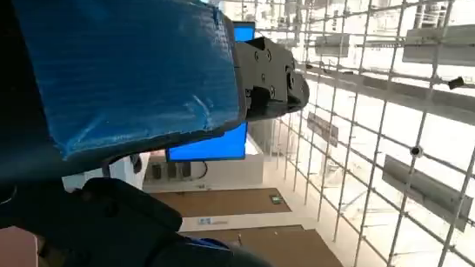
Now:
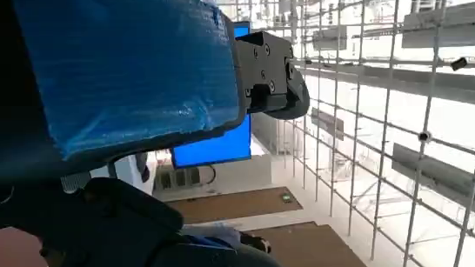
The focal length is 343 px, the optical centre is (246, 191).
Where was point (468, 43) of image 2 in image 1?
[466, 64]
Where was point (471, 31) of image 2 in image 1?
[470, 52]
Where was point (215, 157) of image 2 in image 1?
[209, 155]
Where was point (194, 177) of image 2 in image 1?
[185, 171]
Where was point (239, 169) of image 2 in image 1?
[232, 166]
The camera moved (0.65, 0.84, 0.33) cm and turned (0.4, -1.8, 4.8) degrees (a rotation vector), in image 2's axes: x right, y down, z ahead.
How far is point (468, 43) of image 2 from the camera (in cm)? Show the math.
Match in image 1: (466, 64)
Lens distortion: small
With the camera's turn undone = (466, 64) rotated by (-0.4, 1.8, -4.8) degrees = (469, 45)
Shift in y = 45 - 43 = 2 px, too small to triangulate
Estimated depth ≈ 193.7 cm
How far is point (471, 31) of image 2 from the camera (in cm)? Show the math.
Match in image 1: (470, 52)
Lens distortion: small
With the camera's turn undone = (470, 52) rotated by (-0.4, 1.8, -4.8) degrees = (472, 33)
Shift in y = 33 - 31 = 2 px, too small to triangulate
Estimated depth ≈ 190.6 cm
